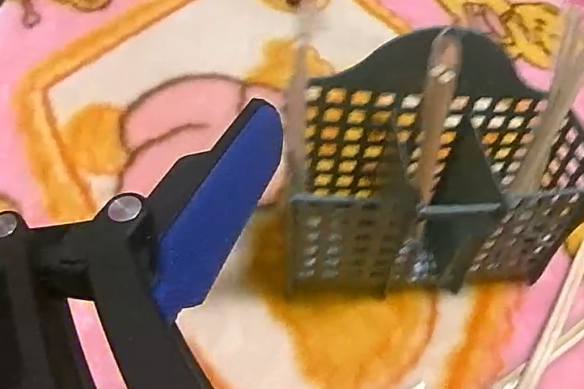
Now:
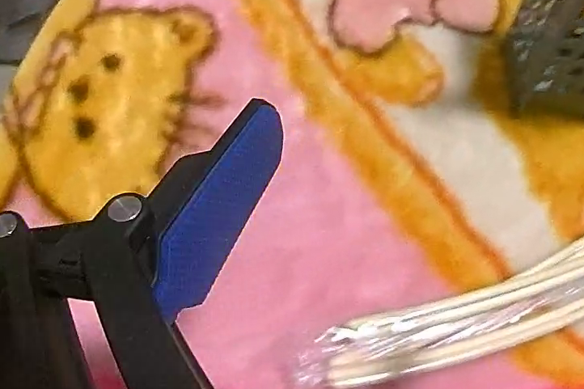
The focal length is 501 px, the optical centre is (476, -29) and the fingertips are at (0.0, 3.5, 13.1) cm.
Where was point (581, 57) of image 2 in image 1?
[330, 252]
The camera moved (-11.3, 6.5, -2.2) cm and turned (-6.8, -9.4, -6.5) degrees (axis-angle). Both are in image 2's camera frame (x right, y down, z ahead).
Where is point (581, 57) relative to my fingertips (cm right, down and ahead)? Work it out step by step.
Same point in image 1: (330, 252)
Lens distortion: too large to triangulate
Depth by eye ≈ 27.9 cm
Right of the camera ≈ 6.0 cm
Down from the camera ≈ 4.9 cm
From the fingertips = (right, down, depth) − fingertips = (6.0, 4.9, 27.9) − (0.0, 3.5, 13.1) = (6.0, 1.4, 14.8) cm
Between the fingers? no
